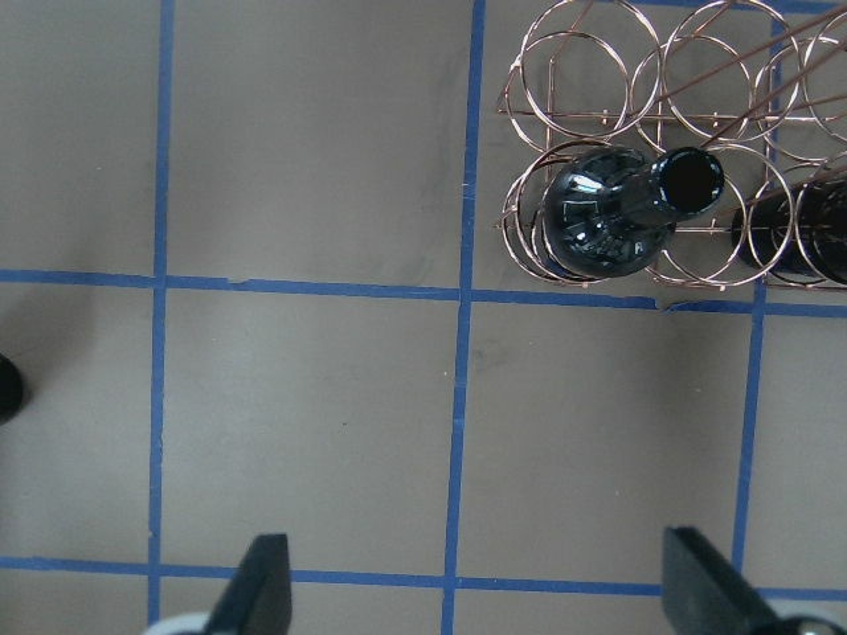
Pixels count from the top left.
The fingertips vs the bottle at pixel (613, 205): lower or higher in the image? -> lower
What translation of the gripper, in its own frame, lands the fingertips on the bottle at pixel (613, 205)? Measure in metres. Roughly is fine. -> 0.08 metres right, 0.10 metres up, 0.14 metres forward
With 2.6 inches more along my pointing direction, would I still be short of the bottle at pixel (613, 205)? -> yep
